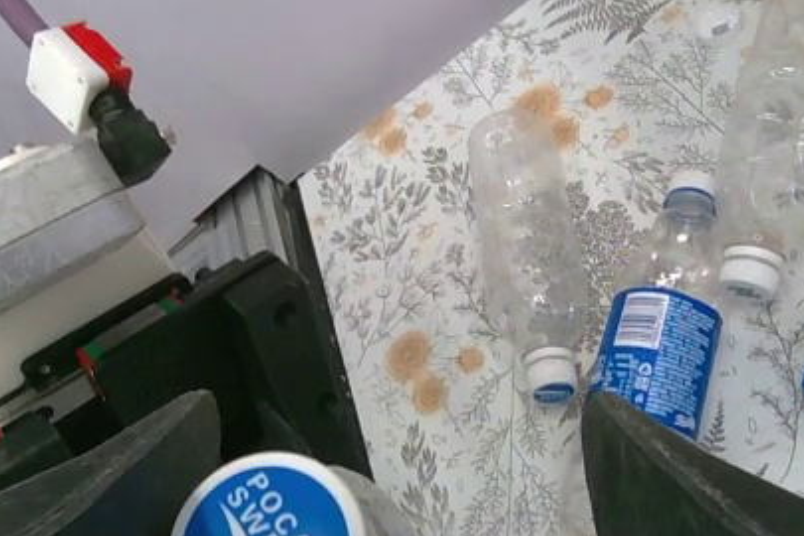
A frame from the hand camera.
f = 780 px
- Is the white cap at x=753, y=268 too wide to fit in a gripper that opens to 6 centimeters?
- No
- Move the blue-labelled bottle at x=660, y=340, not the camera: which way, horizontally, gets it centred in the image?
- Left
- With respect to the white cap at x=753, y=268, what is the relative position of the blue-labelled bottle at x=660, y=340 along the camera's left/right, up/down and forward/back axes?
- 4.8 centimeters to the left, then 3.8 centimeters down, then 0.6 centimeters forward
